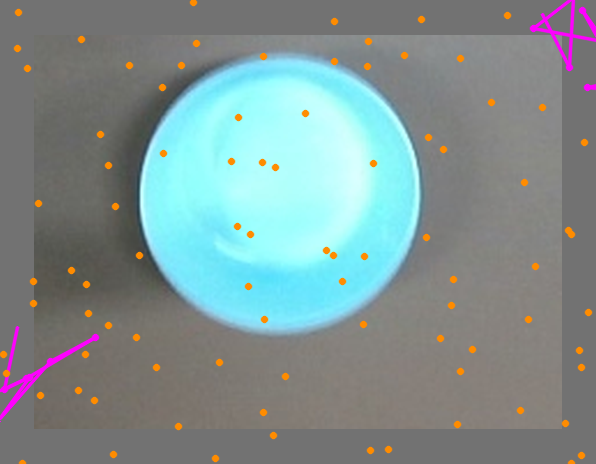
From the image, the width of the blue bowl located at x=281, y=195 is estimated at thirteen centimetres.
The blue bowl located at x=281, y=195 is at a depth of forty-one centimetres.
